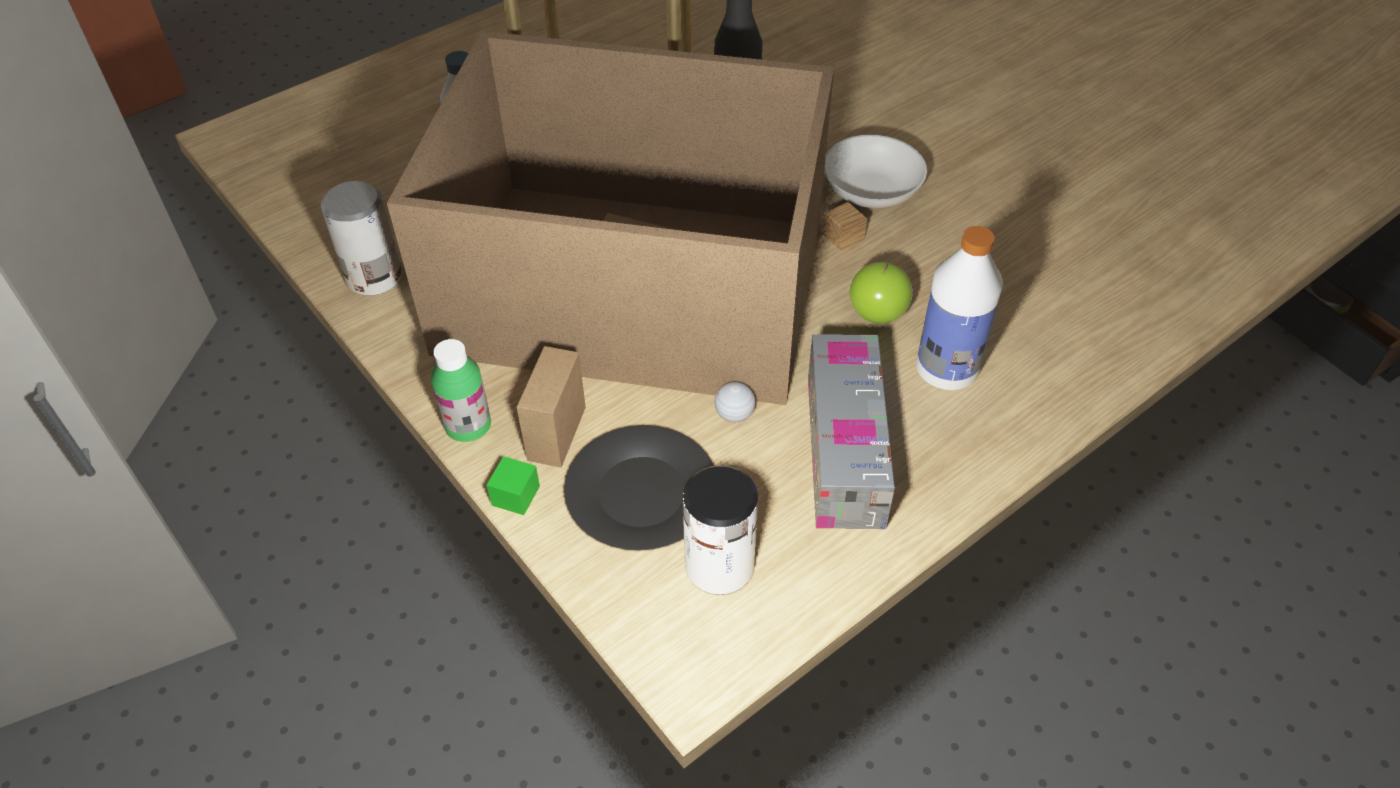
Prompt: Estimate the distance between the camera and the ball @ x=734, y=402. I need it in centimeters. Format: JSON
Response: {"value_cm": 118.7}

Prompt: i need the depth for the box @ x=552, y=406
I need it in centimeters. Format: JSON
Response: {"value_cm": 111.8}

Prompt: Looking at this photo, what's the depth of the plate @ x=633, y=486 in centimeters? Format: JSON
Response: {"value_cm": 116.1}

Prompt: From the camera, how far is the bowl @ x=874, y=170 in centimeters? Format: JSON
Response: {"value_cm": 147.8}

